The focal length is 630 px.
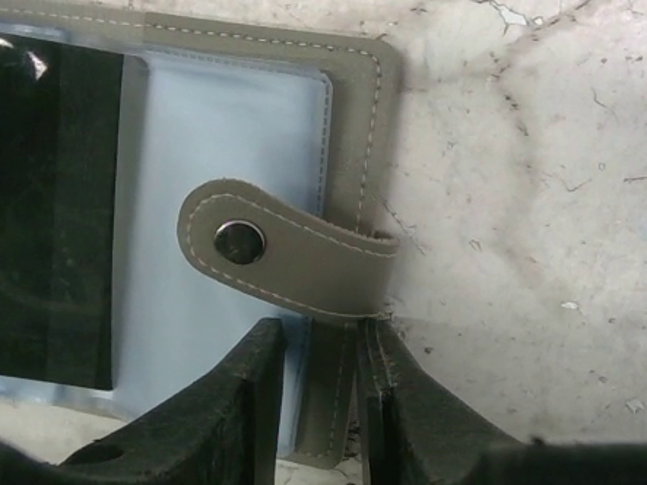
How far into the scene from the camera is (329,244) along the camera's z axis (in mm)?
128

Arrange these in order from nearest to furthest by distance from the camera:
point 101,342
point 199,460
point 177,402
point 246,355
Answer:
point 199,460 → point 177,402 → point 246,355 → point 101,342

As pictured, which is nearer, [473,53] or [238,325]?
[473,53]

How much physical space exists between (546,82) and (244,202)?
0.221ft

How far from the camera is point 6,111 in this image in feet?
0.474

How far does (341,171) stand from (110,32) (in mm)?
61

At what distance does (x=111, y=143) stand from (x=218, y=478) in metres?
0.097

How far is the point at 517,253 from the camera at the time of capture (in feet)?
0.459

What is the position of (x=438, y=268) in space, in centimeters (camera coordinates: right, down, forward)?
(2.7, 0.6, 14.5)

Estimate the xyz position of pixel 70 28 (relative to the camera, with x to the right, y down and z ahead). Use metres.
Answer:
(-0.057, -0.048, 0.146)

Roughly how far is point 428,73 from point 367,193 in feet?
0.096

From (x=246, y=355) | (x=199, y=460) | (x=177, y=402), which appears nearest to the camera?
(x=199, y=460)

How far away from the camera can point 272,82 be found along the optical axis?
0.138 metres

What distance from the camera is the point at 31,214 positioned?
150mm

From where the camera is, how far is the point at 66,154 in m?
0.146

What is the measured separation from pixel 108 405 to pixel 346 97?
0.100 meters

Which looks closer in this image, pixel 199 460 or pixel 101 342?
pixel 199 460

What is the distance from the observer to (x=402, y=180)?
0.142 m

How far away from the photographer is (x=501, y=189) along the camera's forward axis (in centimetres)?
13.7

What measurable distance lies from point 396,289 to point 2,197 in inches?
3.71

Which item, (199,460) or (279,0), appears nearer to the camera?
(199,460)

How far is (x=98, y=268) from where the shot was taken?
6.07 inches

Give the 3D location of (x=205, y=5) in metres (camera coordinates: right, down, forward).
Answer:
(-0.026, -0.053, 0.143)
